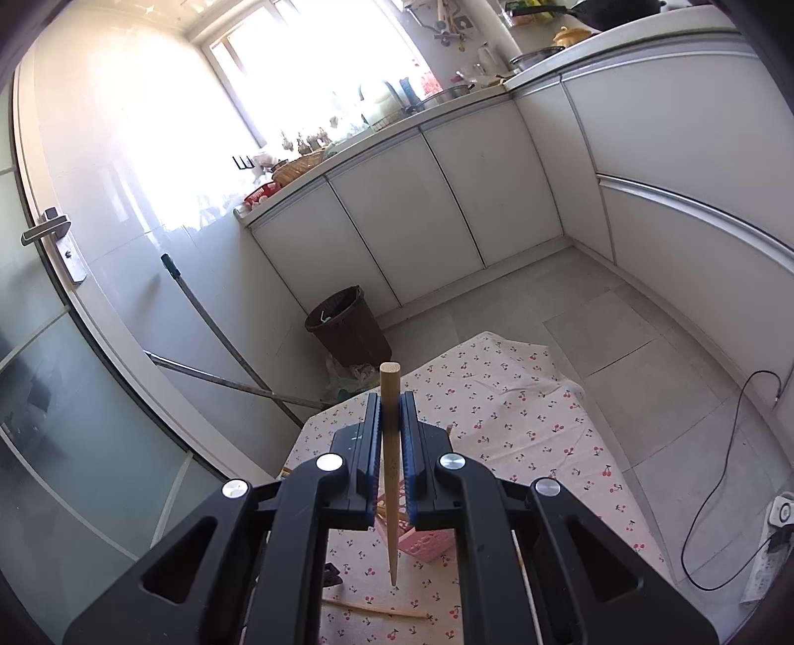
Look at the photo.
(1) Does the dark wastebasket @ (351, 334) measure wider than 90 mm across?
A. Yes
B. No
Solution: A. Yes
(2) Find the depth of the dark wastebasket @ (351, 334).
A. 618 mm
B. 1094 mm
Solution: B. 1094 mm
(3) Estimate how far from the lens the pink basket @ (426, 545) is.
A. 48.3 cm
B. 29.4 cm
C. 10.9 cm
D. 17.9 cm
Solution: B. 29.4 cm
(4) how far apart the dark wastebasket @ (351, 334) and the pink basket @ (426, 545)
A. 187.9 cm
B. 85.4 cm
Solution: B. 85.4 cm
